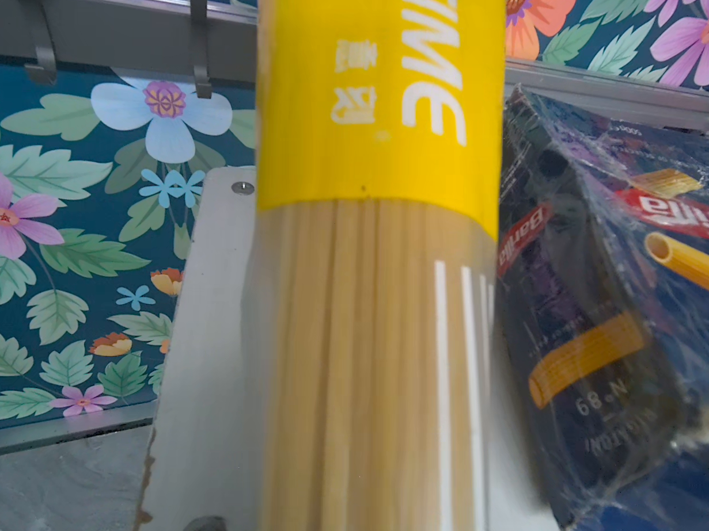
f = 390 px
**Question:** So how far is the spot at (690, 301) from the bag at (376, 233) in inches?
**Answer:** Roughly 4 in in a straight line.

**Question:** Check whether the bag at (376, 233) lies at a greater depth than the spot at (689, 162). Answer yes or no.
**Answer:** no

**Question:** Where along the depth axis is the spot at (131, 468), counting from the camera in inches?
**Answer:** It's about 17 in away.

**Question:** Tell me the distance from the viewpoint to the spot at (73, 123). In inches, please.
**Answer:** About 11 in from the camera.

